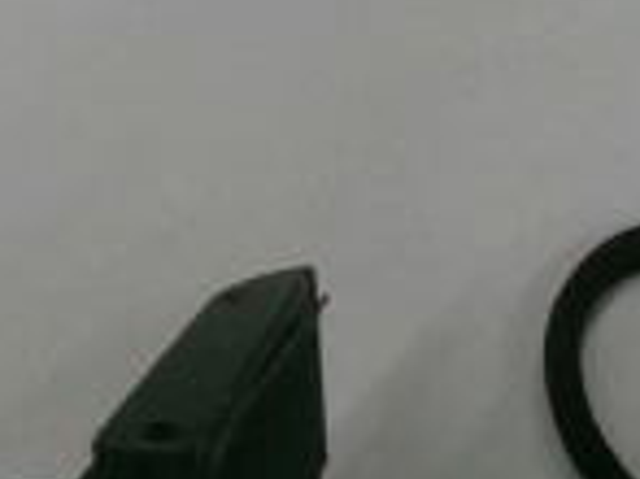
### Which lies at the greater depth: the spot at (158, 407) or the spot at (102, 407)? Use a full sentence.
Ranking the spot at (158, 407) and the spot at (102, 407) by depth, the farther comes out as the spot at (102, 407).

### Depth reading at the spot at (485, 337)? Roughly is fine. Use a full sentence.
The z-distance from the camera to the spot at (485, 337) is 13 centimetres.

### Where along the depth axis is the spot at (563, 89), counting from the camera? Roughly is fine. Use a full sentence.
Looking through the camera, the spot at (563, 89) is about 15 centimetres away.

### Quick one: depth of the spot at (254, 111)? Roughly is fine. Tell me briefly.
The spot at (254, 111) is at a depth of 15 centimetres.

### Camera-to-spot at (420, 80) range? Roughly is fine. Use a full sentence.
The range from the camera to the spot at (420, 80) is 15 centimetres.

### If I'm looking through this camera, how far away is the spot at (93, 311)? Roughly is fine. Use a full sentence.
Measured from the camera, the spot at (93, 311) is 14 centimetres away.

